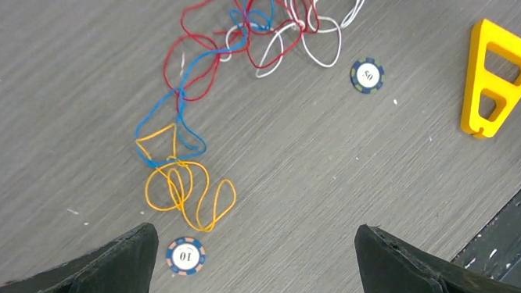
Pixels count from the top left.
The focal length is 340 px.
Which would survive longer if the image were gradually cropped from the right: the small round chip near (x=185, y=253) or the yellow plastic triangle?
the small round chip
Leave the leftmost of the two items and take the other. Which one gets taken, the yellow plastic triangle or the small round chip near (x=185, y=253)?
the yellow plastic triangle
